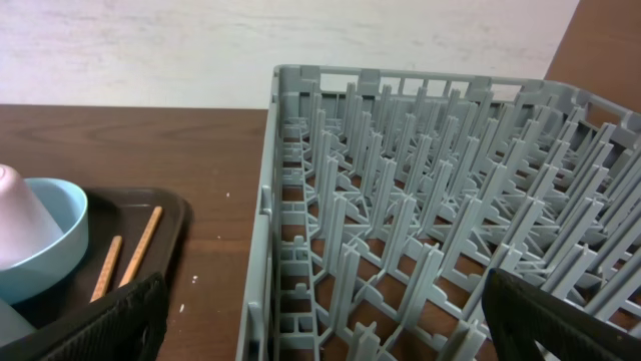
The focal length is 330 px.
left/right shift for the light blue cup at (32, 275): Left: 0.209 meters
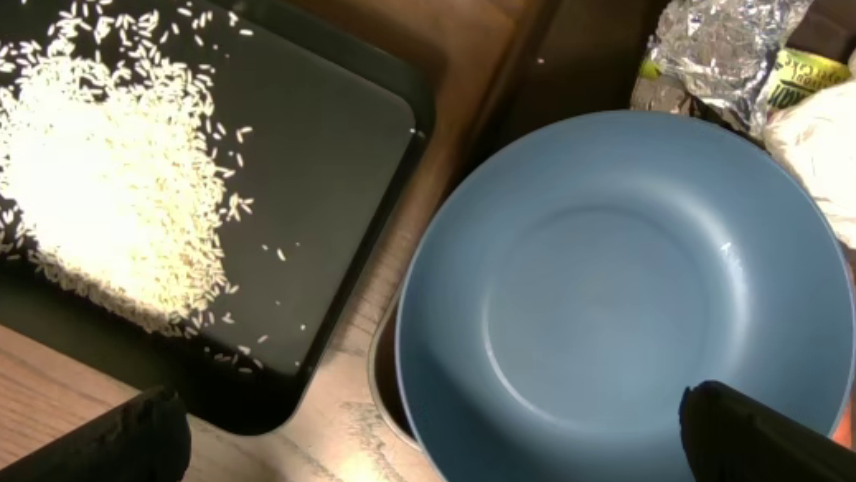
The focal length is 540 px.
left/right shift for the dark blue plate at (627, 274): Right: 0.102 meters
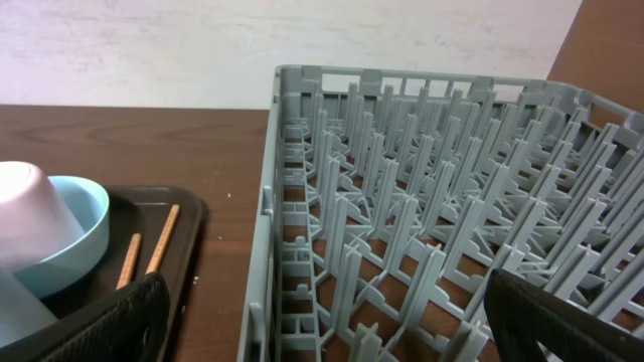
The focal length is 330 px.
left/right shift for the bowl at (47, 276): Left: 0.205 meters
